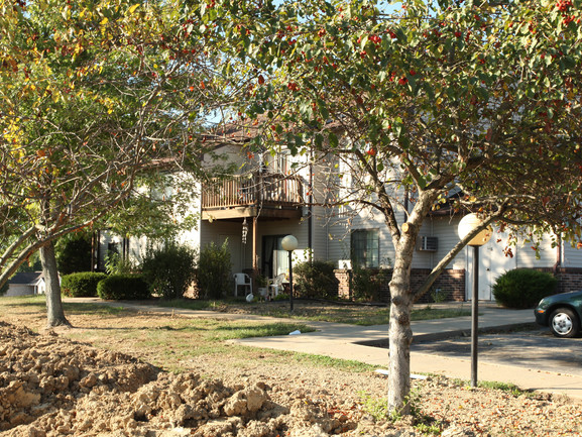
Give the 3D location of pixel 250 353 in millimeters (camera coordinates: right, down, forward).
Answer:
(-634, 2126, 9983)

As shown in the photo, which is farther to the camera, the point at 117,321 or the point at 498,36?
the point at 117,321

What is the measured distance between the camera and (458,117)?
6.32 meters

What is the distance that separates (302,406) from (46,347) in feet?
15.9

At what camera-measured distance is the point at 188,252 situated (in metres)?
22.4

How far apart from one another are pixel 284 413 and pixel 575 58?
411cm

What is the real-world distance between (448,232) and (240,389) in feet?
54.3

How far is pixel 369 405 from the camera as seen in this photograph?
5854mm

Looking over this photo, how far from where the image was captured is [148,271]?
72.5 feet

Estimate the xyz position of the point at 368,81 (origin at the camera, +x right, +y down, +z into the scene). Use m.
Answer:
(0.73, -1.28, 5.90)

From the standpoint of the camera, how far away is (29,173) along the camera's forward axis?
8406mm

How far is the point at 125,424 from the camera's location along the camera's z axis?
5.34 m

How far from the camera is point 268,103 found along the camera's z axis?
6.13 m

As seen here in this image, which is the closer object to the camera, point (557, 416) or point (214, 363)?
point (557, 416)

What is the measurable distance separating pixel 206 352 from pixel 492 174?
552 centimetres

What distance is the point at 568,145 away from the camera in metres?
5.97

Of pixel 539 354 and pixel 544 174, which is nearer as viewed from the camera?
pixel 544 174

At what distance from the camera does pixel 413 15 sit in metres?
6.13

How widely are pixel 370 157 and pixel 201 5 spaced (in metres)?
2.27

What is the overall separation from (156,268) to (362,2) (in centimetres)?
1702

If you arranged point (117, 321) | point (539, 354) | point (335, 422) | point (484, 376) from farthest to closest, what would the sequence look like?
point (117, 321), point (539, 354), point (484, 376), point (335, 422)

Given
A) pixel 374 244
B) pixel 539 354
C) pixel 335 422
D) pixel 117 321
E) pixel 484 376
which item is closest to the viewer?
pixel 335 422

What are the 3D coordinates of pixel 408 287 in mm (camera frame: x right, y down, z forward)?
(1049, 615, 5660)
